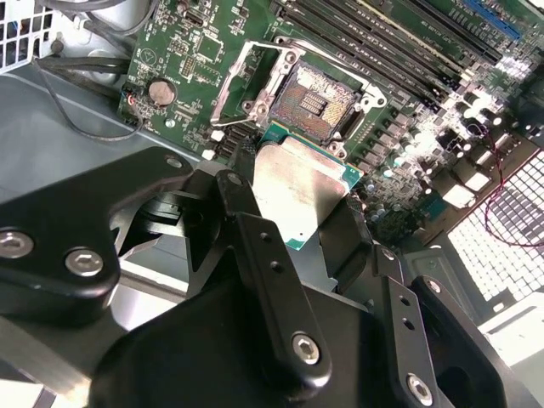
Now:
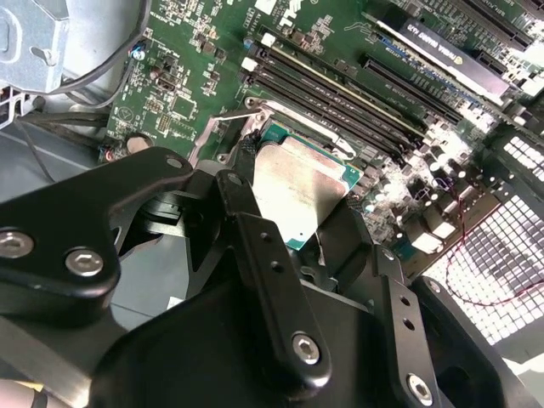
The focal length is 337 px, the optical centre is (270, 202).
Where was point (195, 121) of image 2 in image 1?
[220, 64]
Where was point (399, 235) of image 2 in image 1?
[428, 191]
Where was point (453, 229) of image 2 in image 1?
[487, 180]
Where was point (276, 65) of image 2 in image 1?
[308, 0]
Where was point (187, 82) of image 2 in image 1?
[214, 20]
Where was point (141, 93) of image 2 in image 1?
[166, 32]
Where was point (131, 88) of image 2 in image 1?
[155, 27]
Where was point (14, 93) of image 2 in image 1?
[34, 29]
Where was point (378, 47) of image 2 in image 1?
out of view
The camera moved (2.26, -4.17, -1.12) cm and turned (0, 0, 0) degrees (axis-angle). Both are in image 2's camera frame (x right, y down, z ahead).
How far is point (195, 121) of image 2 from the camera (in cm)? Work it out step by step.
In image 1: (220, 64)
Lens distortion: small
Without the rotation = (220, 64) rotated by (0, 0, 0) degrees = (220, 64)
Disparity in y = 64 − 121 = -57 px
Pixels from centre = 64 − 202 = -138 px
Depth = (focal length × move down − pixels from centre × move ahead) / disparity = (337 × (-4.17) − (-138) × (-1.12)) / (-57) = (-1405.29 − 154.56) / (-57) = -1559.85 / (-57) = 27.4 cm
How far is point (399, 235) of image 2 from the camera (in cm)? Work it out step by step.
In image 1: (428, 191)
Lens distortion: small
Without the rotation = (428, 191) rotated by (0, 0, 0) degrees = (428, 191)
Disparity in y = 191 − 235 = -44 px
Pixels from centre = 191 − 202 = -11 px
Depth = (focal length × move down − pixels from centre × move ahead) / disparity = (337 × (-4.17) − (-11) × (-1.12)) / (-44) = (-1405.29 − 12.32) / (-44) = -1417.61 / (-44) = 32.2 cm
